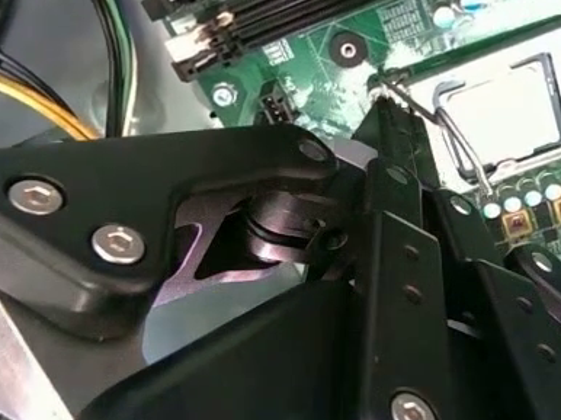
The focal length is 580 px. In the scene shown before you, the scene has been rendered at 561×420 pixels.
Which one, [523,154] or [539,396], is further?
[523,154]

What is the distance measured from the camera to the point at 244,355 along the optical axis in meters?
0.072

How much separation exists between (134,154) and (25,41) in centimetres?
13.4

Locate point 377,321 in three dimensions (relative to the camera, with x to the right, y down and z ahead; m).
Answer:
(0.013, 0.015, 0.076)

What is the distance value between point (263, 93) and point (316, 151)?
7.7cm

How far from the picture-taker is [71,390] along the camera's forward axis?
71 mm

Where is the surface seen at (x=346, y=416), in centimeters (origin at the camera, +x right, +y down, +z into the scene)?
(0.8, 2.3, 6.6)

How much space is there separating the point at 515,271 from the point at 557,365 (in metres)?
0.035

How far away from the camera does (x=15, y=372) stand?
0.253 feet

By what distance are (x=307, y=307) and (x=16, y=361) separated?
0.122 ft

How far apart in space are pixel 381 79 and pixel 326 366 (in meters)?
0.125

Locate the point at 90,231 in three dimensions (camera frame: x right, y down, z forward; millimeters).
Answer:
(-24, 3, 77)

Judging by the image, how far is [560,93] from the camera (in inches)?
6.83

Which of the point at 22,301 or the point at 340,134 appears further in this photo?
the point at 340,134

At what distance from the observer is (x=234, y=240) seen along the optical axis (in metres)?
0.114

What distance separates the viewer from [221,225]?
0.115 m

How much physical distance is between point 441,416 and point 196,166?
0.178 feet

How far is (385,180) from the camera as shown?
11.6 cm

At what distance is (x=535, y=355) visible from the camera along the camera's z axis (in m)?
0.081

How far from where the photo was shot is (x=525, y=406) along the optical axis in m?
0.074

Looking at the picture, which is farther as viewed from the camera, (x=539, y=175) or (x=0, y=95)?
(x=0, y=95)

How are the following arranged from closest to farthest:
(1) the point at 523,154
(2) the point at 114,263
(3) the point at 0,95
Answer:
(2) the point at 114,263 < (1) the point at 523,154 < (3) the point at 0,95

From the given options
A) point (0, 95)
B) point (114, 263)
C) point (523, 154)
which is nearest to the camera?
point (114, 263)
